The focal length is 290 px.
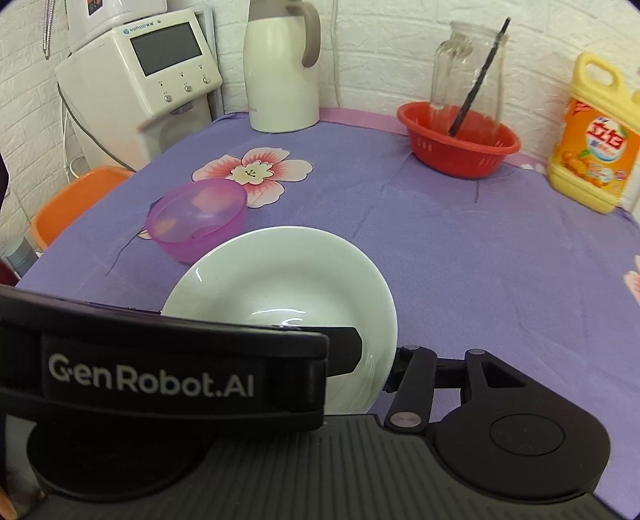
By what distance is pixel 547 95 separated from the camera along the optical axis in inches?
13.09

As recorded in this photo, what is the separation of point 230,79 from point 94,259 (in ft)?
1.710

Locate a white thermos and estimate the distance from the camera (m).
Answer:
(280,68), 0.399 m

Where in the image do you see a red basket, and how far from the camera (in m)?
[460, 144], 0.305 m

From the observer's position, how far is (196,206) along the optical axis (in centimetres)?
29.8

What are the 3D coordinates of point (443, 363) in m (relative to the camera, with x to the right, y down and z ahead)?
(0.044, 0.037, 0.096)

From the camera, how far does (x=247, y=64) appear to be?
41.3 centimetres

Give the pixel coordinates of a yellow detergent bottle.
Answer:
[596, 136]

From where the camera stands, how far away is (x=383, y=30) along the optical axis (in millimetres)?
395

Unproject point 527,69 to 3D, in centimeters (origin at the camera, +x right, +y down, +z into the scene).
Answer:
(34.0, -31.2, 32.4)

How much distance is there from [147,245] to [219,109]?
51.0 cm

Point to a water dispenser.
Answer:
[144, 80]

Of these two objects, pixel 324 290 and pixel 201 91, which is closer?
pixel 324 290

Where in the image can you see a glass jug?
[468,76]

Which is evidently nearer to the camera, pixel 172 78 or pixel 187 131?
pixel 172 78

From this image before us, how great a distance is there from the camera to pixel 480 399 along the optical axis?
0.061m

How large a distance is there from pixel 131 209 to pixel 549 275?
0.503 meters

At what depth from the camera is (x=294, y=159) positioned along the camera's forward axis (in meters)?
0.399

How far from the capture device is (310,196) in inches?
13.16

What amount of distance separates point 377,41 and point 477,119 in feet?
0.790

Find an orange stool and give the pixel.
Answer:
(76,200)

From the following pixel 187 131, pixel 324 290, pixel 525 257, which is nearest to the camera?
pixel 324 290

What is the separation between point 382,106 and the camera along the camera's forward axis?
50.1cm
